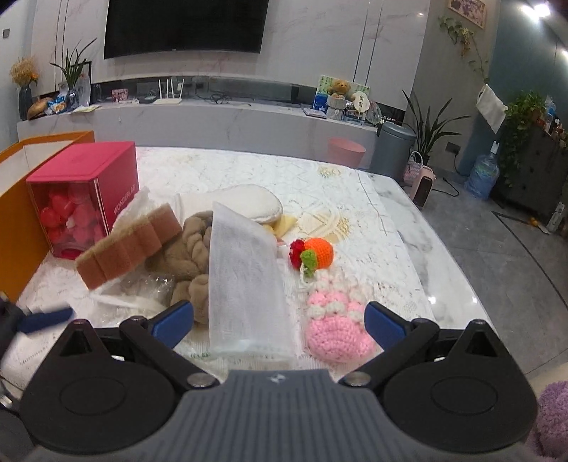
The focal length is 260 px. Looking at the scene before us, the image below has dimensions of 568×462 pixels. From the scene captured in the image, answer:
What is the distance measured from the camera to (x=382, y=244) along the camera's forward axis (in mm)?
396

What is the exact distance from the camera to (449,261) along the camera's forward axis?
0.395 meters

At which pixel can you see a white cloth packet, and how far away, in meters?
(245,278), 0.222 meters

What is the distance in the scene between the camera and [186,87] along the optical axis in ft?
5.223

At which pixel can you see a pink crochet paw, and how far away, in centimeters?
[337,327], 21.1 centimeters

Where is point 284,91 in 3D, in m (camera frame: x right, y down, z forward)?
(0.027, -1.062, 1.705)

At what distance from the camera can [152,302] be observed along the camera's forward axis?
0.206m

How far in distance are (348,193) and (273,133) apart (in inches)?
50.27

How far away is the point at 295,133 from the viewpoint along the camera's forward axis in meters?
1.637

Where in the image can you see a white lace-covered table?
[355,199]

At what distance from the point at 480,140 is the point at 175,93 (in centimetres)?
261.9

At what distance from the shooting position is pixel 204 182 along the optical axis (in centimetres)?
46.5

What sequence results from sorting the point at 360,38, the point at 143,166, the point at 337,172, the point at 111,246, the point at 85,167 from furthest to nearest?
the point at 360,38, the point at 337,172, the point at 143,166, the point at 85,167, the point at 111,246

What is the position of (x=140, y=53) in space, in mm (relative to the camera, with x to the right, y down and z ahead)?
(-978, -1297, 1321)

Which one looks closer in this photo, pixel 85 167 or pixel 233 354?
pixel 233 354

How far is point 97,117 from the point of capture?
56.27 inches

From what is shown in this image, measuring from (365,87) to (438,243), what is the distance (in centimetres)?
166.2

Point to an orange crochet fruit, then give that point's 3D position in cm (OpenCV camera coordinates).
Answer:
(313,254), at (3.7, 1.6, 29.5)

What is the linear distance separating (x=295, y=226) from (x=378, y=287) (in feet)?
0.494

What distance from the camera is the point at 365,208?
1.515 feet

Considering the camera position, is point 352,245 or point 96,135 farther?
point 96,135

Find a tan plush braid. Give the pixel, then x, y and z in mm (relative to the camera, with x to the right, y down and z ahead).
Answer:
(192, 252), at (-82, 12, 238)

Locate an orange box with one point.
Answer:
(20, 199)
